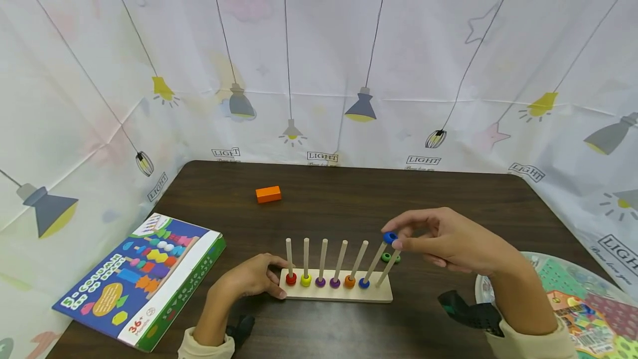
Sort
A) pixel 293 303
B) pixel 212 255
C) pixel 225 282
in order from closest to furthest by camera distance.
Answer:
pixel 225 282
pixel 293 303
pixel 212 255

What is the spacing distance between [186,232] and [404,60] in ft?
1.93

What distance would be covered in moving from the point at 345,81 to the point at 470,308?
49.3cm

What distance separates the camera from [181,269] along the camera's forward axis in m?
0.44

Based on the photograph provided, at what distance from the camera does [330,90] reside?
1.829 feet

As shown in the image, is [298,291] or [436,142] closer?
[298,291]

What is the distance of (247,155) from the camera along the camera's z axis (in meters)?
0.76

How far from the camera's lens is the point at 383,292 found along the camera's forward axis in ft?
1.46

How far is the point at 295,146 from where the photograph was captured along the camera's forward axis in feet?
2.32

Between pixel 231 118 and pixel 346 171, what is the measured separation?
390 mm

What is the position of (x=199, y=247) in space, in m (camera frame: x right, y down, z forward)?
(-0.215, 0.145, 0.474)

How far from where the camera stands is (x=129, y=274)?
0.44 m

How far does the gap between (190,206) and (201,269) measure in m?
0.21

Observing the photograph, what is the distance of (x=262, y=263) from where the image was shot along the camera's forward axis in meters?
0.42

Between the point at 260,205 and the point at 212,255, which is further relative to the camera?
the point at 260,205

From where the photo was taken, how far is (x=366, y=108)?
57.3 centimetres

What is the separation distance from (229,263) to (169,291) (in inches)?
5.27

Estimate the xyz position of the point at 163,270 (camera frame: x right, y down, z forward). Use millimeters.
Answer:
(-267, 181, 446)

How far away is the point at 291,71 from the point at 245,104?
0.517 ft

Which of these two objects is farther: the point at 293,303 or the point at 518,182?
the point at 518,182

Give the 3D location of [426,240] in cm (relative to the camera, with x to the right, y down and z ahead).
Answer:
(13.6, 7.9, 28.9)

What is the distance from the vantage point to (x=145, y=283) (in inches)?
16.83

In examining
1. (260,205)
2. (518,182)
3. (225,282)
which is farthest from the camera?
(518,182)
